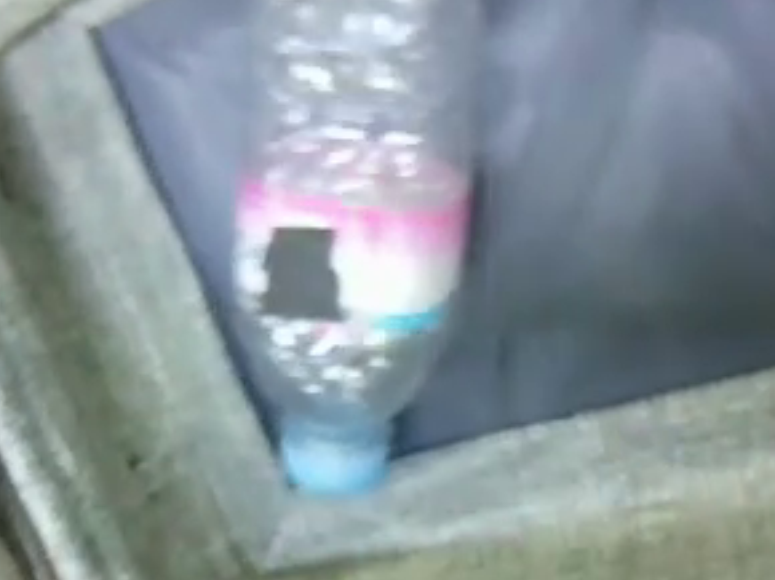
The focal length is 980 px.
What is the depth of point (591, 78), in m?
0.240
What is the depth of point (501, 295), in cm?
27.5
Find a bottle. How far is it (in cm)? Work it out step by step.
Pixel: (356, 188)
Opposite edges: (244, 175), (468, 192)
Span in pixels = sqrt((468 - 244)^2 + (192 - 175)^2) = 225 px
True span: about 5.7 cm
Depth = focal length * true span / span in pixels = 980 * 5.7 / 225 = 24.8 cm
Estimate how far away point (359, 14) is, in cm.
21.5
